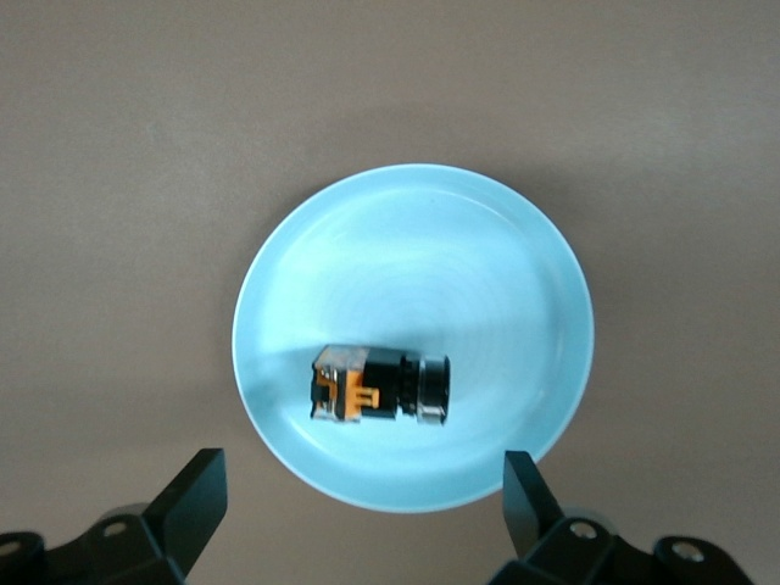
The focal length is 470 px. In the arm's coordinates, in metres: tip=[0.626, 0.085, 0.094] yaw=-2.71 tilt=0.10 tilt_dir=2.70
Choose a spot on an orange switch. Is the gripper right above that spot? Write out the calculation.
Orange switch: pixel (379, 386)
Spot straight below the gripper: (363, 406)
Error right in the picture ≈ 0.009 m
Error up in the picture ≈ 0.009 m
Picture right, in the arm's axes = (cos(yaw), sin(yaw)) = (cos(-2.71), sin(-2.71)) = (-0.908, -0.418)
Picture up, in the arm's axes = (-sin(yaw), cos(yaw)) = (0.418, -0.908)
Move = error right · picture right + error up · picture up = 0.009 · (-0.908, -0.418) + 0.009 · (0.418, -0.908) = (-0.004, -0.012) m
Target = tip + move = (0.626, 0.085) + (-0.004, -0.012) = (0.622, 0.073) m
Length of the move = √((-0.004)² + (-0.012)²) = 0.013 m
Lined up (within 0.02 m)? 0.013 < 0.02, so yes
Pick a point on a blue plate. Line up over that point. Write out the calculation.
Blue plate: pixel (414, 255)
Spot straight below the gripper: (363, 406)
Error right in the picture ≈ 0.030 m
Error up in the picture ≈ 0.069 m
Picture right, in the arm's axes = (cos(yaw), sin(yaw)) = (cos(-2.71), sin(-2.71)) = (-0.908, -0.418)
Picture up, in the arm's axes = (-sin(yaw), cos(yaw)) = (0.418, -0.908)
Move = error right · picture right + error up · picture up = 0.030 · (-0.908, -0.418) + 0.069 · (0.418, -0.908) = (0.002, -0.075) m
Target = tip + move = (0.626, 0.085) + (0.002, -0.075) = (0.628, 0.010) m
Length of the move = √(0.002² + (-0.075)²) = 0.075 m
Lined up to begin with (within 0.02 m)? 0.075 ≥ 0.02, so no
